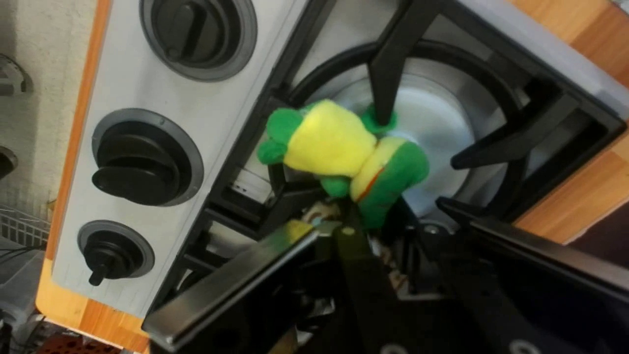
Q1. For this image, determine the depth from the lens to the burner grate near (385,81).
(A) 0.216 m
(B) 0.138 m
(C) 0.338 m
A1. B

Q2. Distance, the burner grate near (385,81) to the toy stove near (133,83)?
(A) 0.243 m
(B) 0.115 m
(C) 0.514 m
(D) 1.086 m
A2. B

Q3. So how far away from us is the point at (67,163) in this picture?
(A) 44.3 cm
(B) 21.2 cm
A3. B

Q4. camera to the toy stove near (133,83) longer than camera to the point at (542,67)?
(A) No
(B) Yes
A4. B

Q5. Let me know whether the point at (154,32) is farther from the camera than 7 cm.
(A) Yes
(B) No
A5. A

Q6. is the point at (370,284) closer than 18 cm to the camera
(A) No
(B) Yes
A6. B

